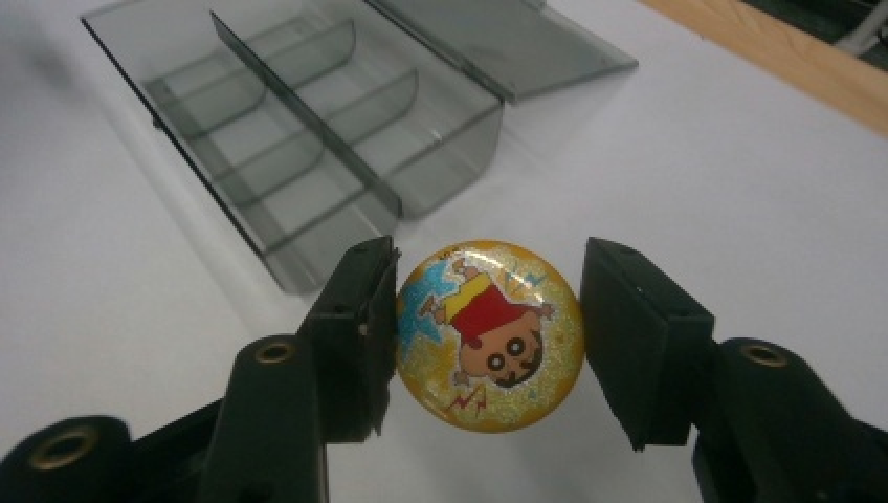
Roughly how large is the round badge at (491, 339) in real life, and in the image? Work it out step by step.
Physical span ≈ 3.7 cm
Edge pixels: (491, 242), (491, 430)
Span in the image = 430 − 242 = 188 px
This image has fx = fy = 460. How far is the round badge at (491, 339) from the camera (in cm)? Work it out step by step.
Depth = focal length × physical span ÷ span in the image = 460 × 3.7 ÷ 188 = 9.1 cm
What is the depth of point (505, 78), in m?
0.28
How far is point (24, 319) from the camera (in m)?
0.19
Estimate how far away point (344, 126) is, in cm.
24.5
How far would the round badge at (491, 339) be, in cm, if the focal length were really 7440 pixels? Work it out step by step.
Depth = focal length × physical span ÷ span in the image = 7440 × 3.7 ÷ 188 = 146.4 cm
